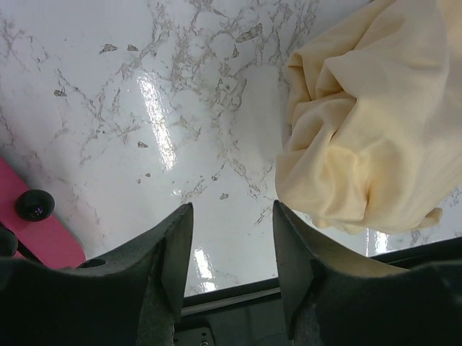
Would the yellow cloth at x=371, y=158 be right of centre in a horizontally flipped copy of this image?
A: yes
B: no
B
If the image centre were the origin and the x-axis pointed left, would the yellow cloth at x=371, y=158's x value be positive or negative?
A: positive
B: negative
B
